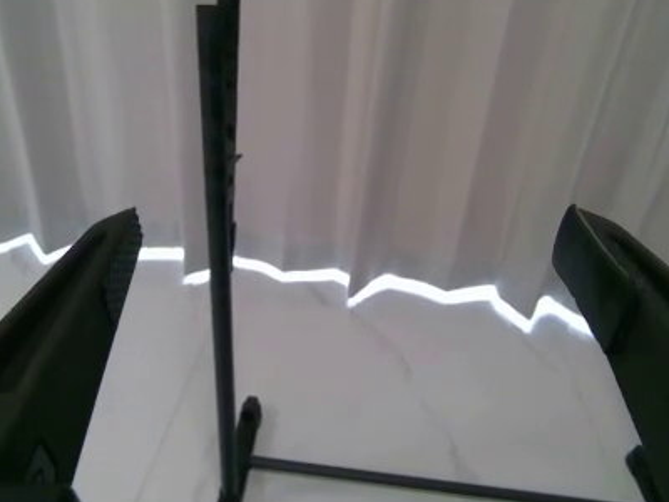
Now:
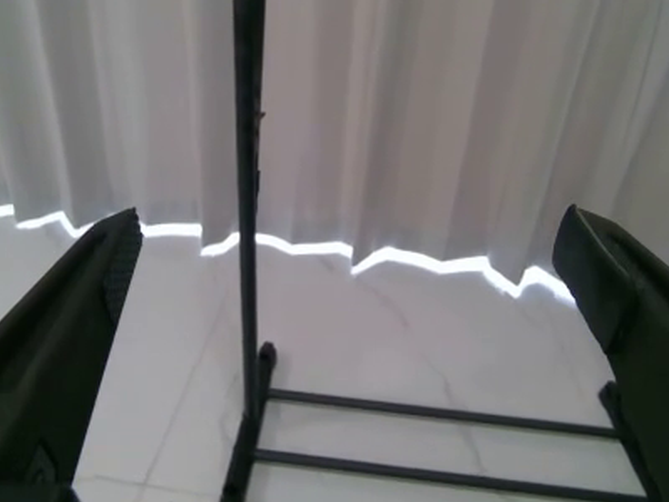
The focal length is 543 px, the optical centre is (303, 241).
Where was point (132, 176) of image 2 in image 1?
[107, 194]
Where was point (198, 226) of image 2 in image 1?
[180, 250]
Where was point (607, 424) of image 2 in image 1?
[639, 500]
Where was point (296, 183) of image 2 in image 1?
[287, 206]
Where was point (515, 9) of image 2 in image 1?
[536, 17]
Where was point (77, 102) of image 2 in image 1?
[43, 116]
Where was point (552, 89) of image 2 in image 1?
[575, 107]
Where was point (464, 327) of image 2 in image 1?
[472, 371]
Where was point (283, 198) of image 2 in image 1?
[272, 221]
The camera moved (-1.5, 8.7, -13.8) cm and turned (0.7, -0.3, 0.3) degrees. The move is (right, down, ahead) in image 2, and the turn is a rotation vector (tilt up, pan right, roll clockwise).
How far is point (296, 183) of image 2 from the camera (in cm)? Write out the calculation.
Same point in image 1: (287, 206)
Lens distortion: small
Corrected for the turn = (287, 206) rotated by (-0.7, 0.3, -0.3) degrees = (290, 213)
Disparity in y = 213 - 183 = 30 px
Pixels from centre = 213 - 241 = -28 px
Depth = (focal length * move down - pixels from centre * move ahead) / disparity = (543 * 8.7 - (-28) * (-13.8)) / 30 = (4724.1 - 386.4) / 30 = 4337.7 / 30 = 144.6 cm
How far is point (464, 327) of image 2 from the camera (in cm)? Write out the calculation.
Same point in image 1: (472, 371)
Lens distortion: small
Corrected for the turn = (472, 371) rotated by (-0.7, 0.3, -0.3) degrees = (476, 377)
Disparity in y = 377 - 327 = 50 px
Pixels from centre = 377 - 241 = 136 px
Depth = (focal length * move down - pixels from centre * move ahead) / disparity = (543 * 8.7 - 136 * (-13.8)) / 50 = (4724.1 - (-1876.8)) / 50 = 6600.9 / 50 = 132.0 cm
